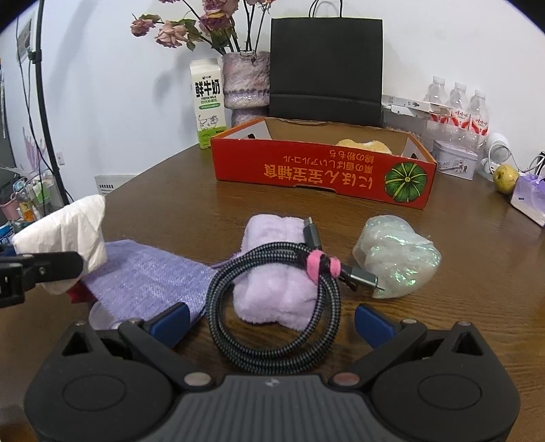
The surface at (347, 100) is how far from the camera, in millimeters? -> It's about 461 mm away.
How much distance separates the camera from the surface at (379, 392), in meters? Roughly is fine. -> 0.05 m, roughly.
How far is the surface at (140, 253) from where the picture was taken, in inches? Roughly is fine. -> Looks like 8 in.
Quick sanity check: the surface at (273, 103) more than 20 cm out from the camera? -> yep
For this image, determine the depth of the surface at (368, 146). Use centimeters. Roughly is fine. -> Roughly 37 cm.
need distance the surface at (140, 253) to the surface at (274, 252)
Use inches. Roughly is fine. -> Roughly 5 in in a straight line.
